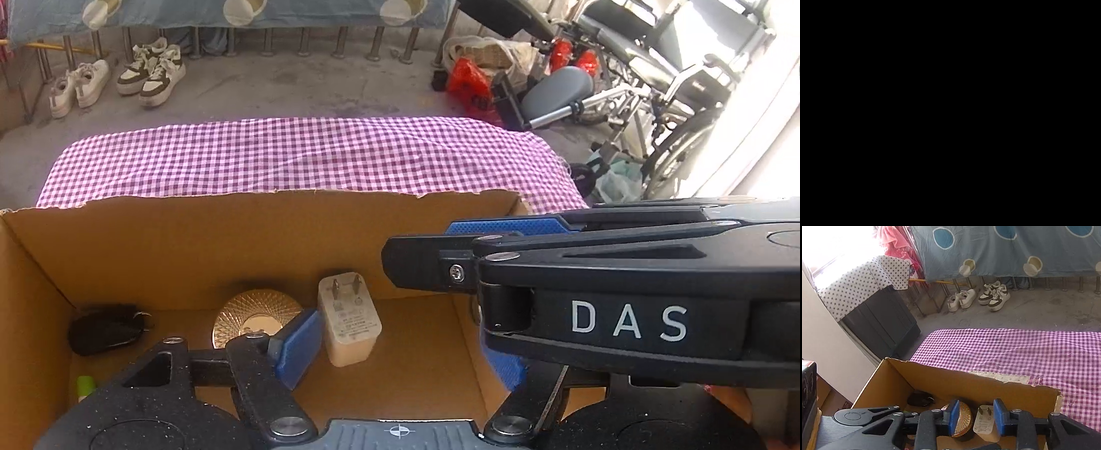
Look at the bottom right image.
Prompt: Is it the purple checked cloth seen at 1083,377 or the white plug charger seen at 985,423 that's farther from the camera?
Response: The purple checked cloth

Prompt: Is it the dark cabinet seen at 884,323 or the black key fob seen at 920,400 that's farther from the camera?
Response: The dark cabinet

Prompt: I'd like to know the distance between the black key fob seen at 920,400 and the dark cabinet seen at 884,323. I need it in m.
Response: 0.924 metres

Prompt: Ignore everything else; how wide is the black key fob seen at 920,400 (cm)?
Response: 3.1 centimetres

